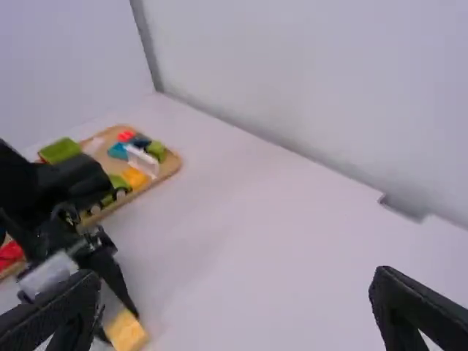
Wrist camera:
- Where does the yellow block at 126,333 sit relative to the end effector, in its frame, along all three axes? Reply in plain English.
- Travel 0.123m left, 0.221m down and 0.140m forward.
